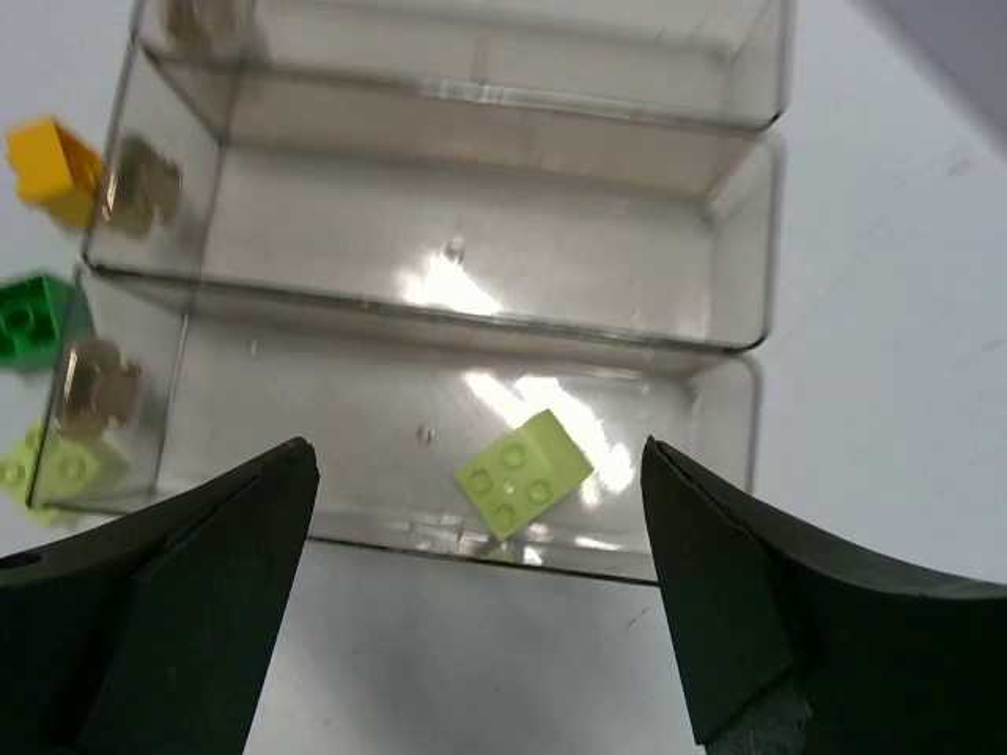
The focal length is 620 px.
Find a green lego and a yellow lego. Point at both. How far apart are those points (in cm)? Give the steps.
Green lego: at (532, 464), depth: about 23.6 cm
Yellow lego: at (57, 169), depth: about 23.9 cm
Difference across the image: about 21.9 cm
Depth difference = 23.9 - 23.6 = 0.3 cm
Total distance = sqrt(difference across the image^2 + depth difference^2) = sqrt(21.9^2 + 0.3^2) = 21.9 cm
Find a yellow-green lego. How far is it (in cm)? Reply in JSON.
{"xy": [74, 467], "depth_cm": 20.5}
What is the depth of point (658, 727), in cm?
24.5
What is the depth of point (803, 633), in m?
0.072
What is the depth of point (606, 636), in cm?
24.9
